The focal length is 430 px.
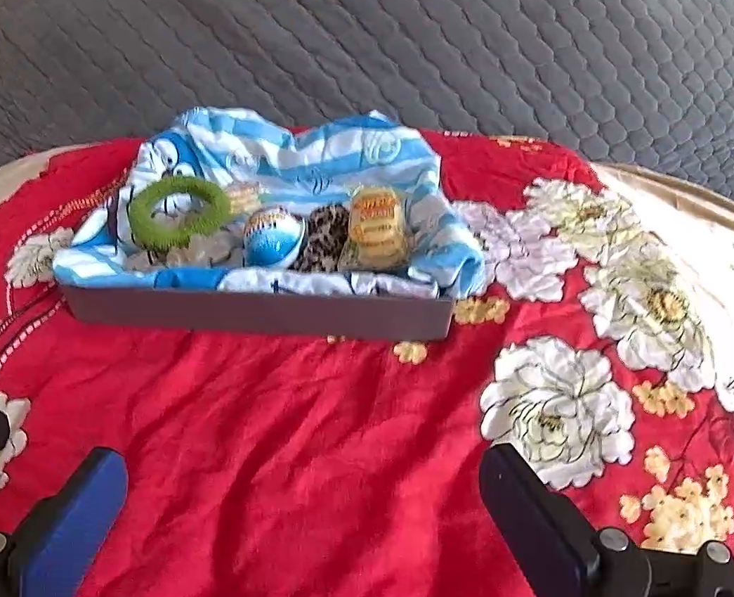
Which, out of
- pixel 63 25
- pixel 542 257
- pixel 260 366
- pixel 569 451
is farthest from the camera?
pixel 63 25

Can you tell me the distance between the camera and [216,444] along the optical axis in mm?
225

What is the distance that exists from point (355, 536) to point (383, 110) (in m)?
0.630

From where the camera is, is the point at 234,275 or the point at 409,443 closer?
the point at 409,443

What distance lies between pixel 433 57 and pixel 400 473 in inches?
24.82

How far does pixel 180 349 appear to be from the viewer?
0.930 feet

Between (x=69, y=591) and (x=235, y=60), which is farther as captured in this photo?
(x=235, y=60)

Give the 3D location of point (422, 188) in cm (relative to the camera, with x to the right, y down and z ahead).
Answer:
(5.1, -9.8, 37.5)

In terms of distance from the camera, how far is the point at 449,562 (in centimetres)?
18.1

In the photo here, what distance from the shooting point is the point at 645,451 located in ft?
0.703

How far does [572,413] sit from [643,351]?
9.3 centimetres

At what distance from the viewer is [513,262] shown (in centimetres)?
35.8

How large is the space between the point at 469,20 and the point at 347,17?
19.6 cm

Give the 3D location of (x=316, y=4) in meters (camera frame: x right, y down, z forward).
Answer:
(-0.061, -0.462, 0.561)

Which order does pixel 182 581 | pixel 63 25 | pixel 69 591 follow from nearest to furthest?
1. pixel 69 591
2. pixel 182 581
3. pixel 63 25

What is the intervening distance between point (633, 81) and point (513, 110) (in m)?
0.267

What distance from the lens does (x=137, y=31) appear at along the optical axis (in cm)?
54.8

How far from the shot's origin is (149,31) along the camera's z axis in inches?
21.75

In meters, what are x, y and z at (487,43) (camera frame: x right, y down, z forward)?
(0.211, -0.416, 0.602)

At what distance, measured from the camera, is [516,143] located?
1.884 ft

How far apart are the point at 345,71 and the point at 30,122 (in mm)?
605

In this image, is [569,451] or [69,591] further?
[569,451]

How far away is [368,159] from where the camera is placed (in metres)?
0.418
